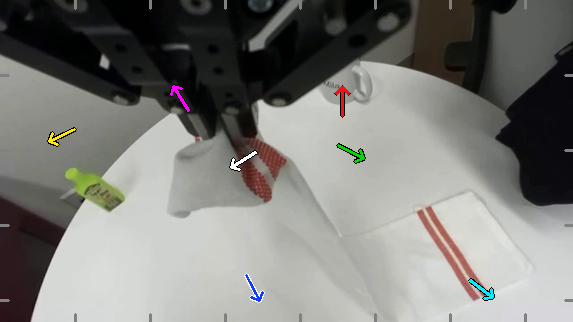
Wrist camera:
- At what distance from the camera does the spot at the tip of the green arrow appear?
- 600mm.
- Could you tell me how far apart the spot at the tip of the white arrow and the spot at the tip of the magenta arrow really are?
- 64mm.
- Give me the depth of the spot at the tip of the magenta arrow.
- 112mm.
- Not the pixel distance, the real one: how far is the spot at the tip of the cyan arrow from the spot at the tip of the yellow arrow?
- 1127mm.
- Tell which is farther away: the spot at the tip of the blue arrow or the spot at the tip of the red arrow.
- The spot at the tip of the red arrow.
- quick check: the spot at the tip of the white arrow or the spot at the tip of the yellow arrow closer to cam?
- The spot at the tip of the white arrow.
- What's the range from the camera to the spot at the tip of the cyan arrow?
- 435mm.
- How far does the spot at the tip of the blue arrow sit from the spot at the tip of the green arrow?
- 301mm.
